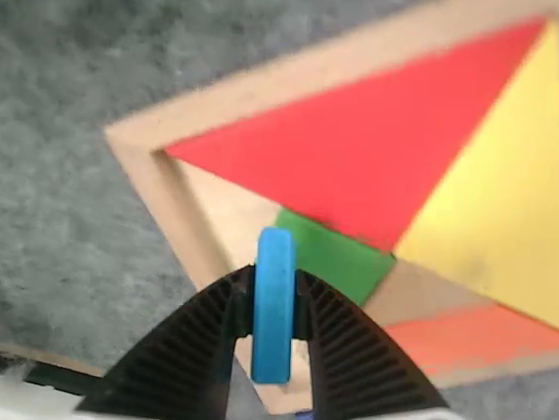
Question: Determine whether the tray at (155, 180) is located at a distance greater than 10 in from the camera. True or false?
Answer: False.

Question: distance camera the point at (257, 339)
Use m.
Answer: 0.107 m.

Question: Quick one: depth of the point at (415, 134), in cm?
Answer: 12.1 cm.

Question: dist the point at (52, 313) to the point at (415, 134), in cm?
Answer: 14.3 cm.

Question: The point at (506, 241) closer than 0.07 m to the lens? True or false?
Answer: False.

